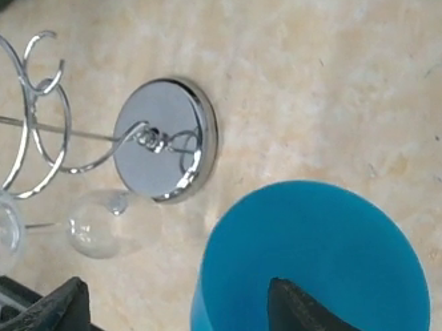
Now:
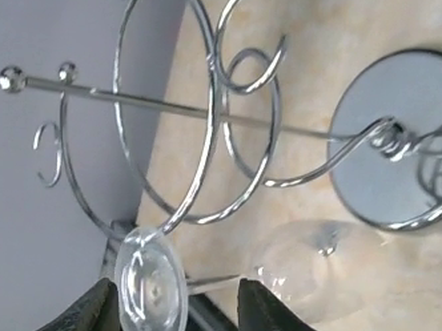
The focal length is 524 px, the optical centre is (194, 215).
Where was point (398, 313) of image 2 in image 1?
[176, 257]
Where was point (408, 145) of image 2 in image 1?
[162, 142]
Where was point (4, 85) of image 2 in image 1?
out of view
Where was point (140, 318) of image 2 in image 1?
out of view
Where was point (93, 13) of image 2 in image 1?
out of view
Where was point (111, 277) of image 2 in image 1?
out of view
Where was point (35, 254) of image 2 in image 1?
out of view
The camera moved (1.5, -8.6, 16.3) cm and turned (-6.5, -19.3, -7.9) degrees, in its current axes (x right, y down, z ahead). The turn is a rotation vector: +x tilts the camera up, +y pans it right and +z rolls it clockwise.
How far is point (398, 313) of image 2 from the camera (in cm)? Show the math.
In image 1: (176, 257)
Lens distortion: small
Without the rotation = (176, 257) rotated by (6.5, 19.3, 7.9) degrees = (355, 207)
Parallax in y = 207 - 313 = -106 px
Pixels from centre = 207 - 215 = -8 px
Depth = (focal length * move down - pixels from centre * move ahead) / parallax = (524 * (-8.6) - (-8) * 16.3) / (-106) = (-4506.4 - (-130.4)) / (-106) = -4376 / (-106) = 41.3 cm
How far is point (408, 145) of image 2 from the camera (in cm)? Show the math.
In image 1: (162, 142)
Lens distortion: small
Without the rotation = (162, 142) rotated by (6.5, 19.3, 7.9) degrees = (359, 84)
Parallax in y = 84 - 145 = -61 px
Pixels from centre = 84 - 215 = -131 px
Depth = (focal length * move down - pixels from centre * move ahead) / parallax = (524 * (-8.6) - (-131) * 16.3) / (-61) = (-4506.4 - (-2135.3)) / (-61) = -2371.1 / (-61) = 38.9 cm
